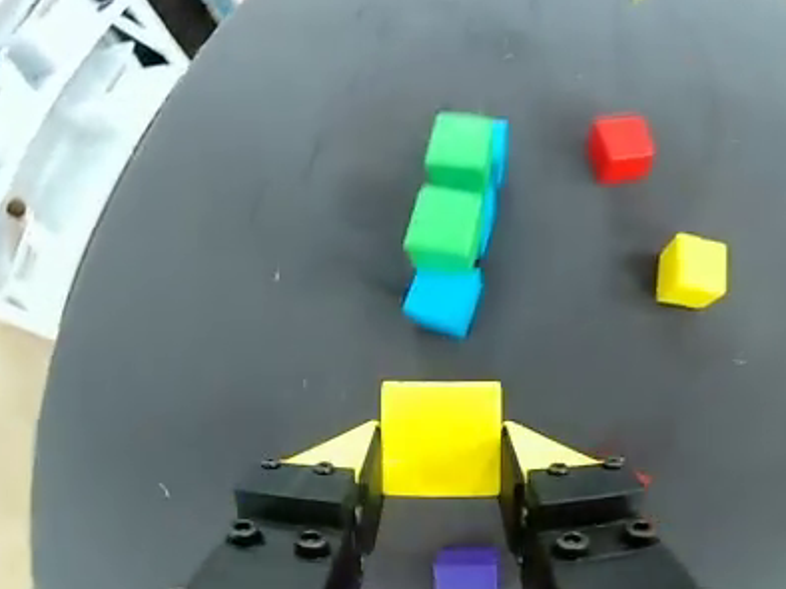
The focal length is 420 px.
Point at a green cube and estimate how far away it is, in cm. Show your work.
Location: (445, 224)
Opposite edges: (410, 224), (479, 235)
Apparent size = √((479 - 410)² + (235 - 224)²) = 70 px
Physical size ≈ 3.1 cm
Distance = focal length × physical size / apparent size = 420 × 3.1 / 70 = 18.6 cm
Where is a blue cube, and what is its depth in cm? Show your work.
Location: (441, 300)
Opposite edges: (412, 287), (475, 306)
Apparent size = √((475 - 412)² + (306 - 287)²) = 66 px
Physical size ≈ 3.3 cm
Distance = focal length × physical size / apparent size = 420 × 3.3 / 66 = 21.0 cm
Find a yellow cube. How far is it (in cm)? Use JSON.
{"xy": [441, 428], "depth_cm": 10.1}
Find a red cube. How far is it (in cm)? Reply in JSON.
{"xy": [623, 150], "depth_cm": 22.3}
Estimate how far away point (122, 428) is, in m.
0.231
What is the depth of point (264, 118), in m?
0.306
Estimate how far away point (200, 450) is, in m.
0.222
